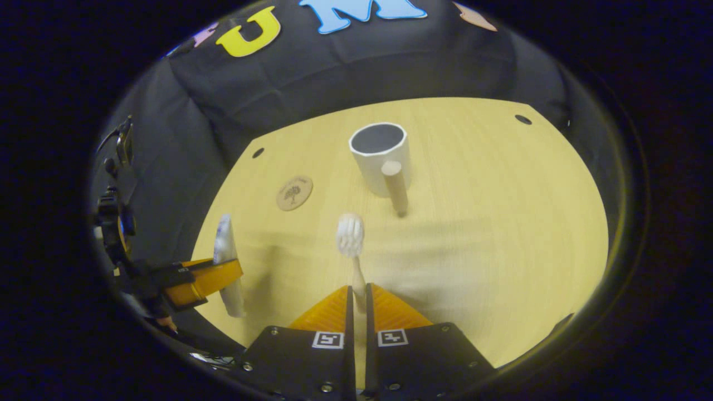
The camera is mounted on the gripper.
How far off is the toothbrush located at column 352, row 250 from whoever took this picture? Looking through the camera, the toothbrush located at column 352, row 250 is about 13.3 centimetres away.
How far off is the surface at column 308, row 164 from whoever took this picture? Looking through the camera, the surface at column 308, row 164 is about 42.2 centimetres away.
How far off is the cup located at column 381, row 156 from whoever took this picture? Looking through the camera, the cup located at column 381, row 156 is about 21.6 centimetres away.
How far off is the surface at column 463, row 134 from whoever took this picture? Looking through the camera, the surface at column 463, row 134 is about 31.7 centimetres away.
How far off is the surface at column 279, row 138 from whoever took this picture? Looking through the camera, the surface at column 279, row 138 is about 58.5 centimetres away.
